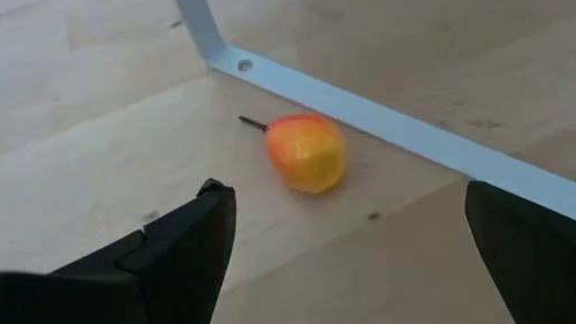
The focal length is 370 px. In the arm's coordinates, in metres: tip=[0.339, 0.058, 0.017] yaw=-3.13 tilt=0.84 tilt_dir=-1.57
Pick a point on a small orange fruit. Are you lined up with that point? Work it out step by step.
Small orange fruit: pixel (304, 153)
Spot straight below the gripper: (343, 223)
Error right in the image ~ -0.014 m
Error up in the image ~ 0.019 m
Image right, in the arm's axes = (cos(yaw), sin(yaw)) = (cos(-3.13), sin(-3.13)) = (-1.000, -0.012)
Image up, in the arm's axes = (-sin(yaw), cos(yaw)) = (0.012, -1.000)
Move = error right * image right + error up * image up = -0.014 * (-1.000, -0.012) + 0.019 * (0.012, -1.000) = (0.014, -0.019) m
New position = tip + move = (0.339, 0.058) + (0.014, -0.019) = (0.353, 0.039) m
Distance to move = sqrt(0.014**2 + (-0.019)**2) = 0.024 m
Lined up (within 0.02 m)? 0.024 >= 0.02, so no
